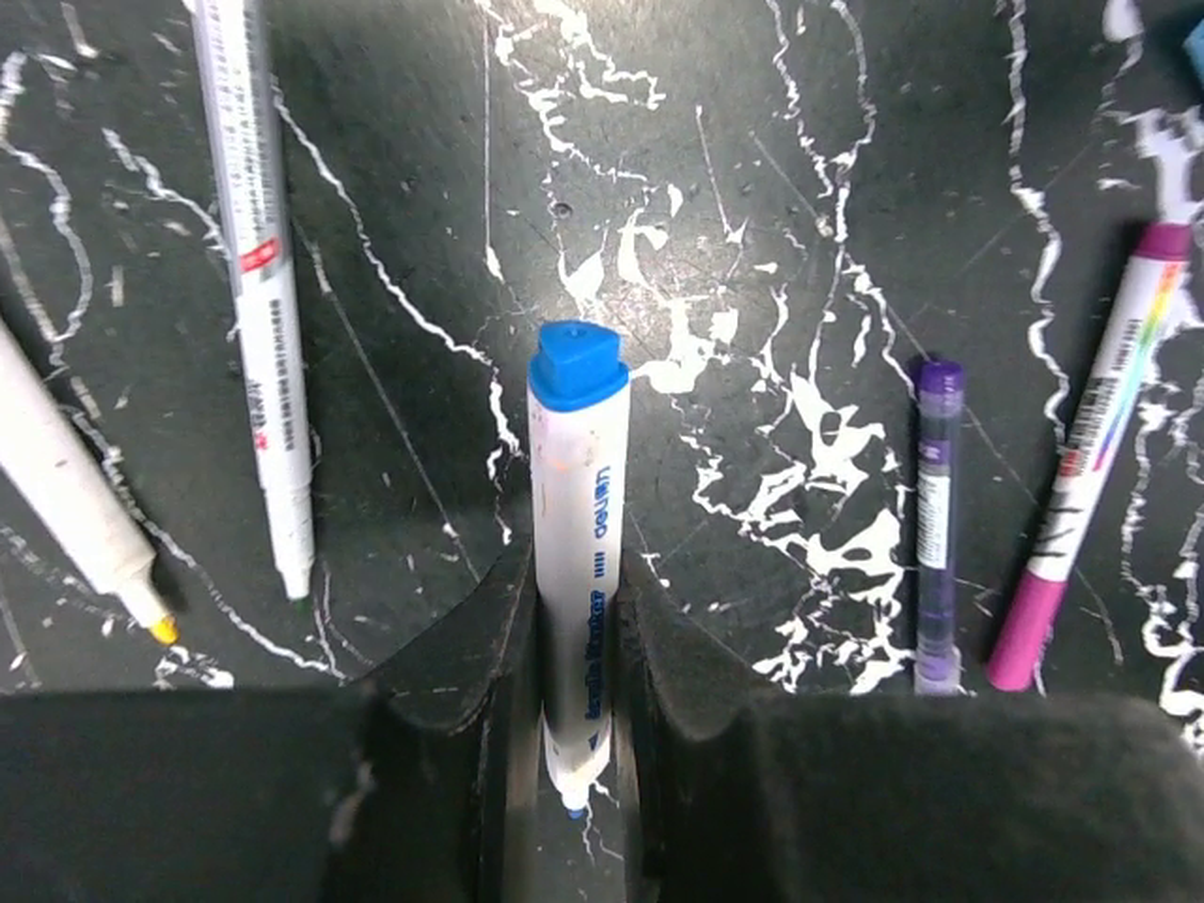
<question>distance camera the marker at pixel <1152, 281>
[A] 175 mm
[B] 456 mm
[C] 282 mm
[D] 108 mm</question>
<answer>[A]</answer>
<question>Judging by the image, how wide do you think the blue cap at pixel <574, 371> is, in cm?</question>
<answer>1.2 cm</answer>
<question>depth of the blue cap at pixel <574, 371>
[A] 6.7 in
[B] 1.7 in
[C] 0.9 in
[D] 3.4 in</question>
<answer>[D]</answer>
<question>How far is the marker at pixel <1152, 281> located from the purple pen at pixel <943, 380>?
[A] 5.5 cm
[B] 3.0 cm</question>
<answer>[A]</answer>
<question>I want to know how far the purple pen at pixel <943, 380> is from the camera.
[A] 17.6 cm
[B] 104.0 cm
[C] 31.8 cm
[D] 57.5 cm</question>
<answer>[A]</answer>
